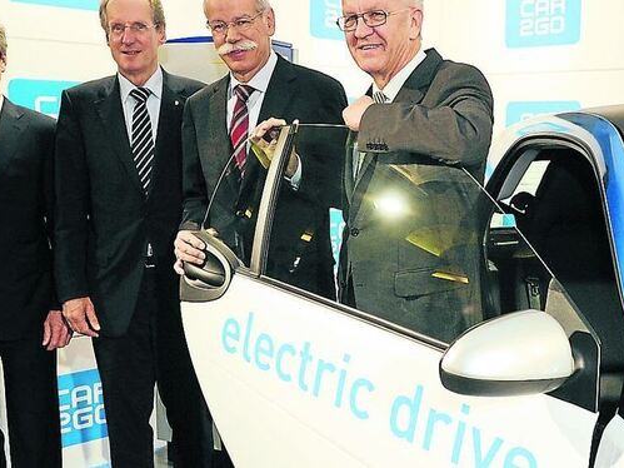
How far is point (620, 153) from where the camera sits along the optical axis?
139cm

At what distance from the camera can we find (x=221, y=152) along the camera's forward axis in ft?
7.77

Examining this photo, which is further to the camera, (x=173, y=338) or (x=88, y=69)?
(x=88, y=69)

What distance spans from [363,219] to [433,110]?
28cm

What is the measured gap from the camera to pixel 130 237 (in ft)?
8.45

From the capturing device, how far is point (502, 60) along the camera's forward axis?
5343 mm

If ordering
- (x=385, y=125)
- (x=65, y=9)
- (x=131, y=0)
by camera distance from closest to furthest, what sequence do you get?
(x=385, y=125)
(x=131, y=0)
(x=65, y=9)

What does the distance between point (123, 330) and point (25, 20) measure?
147 cm

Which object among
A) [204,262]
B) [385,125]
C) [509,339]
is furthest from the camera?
[204,262]

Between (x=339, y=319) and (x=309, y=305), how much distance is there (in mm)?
117

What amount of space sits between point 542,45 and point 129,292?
3.55 meters

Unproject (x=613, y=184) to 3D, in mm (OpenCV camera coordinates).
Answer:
(513, -84, 1336)

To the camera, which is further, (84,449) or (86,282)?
(84,449)

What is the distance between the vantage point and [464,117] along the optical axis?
167 centimetres

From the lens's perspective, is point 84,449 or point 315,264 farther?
point 84,449

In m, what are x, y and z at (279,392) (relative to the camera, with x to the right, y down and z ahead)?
(-0.07, 0.34, 1.66)

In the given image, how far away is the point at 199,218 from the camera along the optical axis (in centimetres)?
240

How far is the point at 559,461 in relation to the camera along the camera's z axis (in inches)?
44.3

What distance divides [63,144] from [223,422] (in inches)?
46.4

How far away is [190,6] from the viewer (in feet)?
12.7

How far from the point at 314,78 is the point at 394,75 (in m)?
0.59

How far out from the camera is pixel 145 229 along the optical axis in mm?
2591

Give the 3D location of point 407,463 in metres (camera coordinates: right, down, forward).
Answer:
(0.16, 0.39, 1.33)
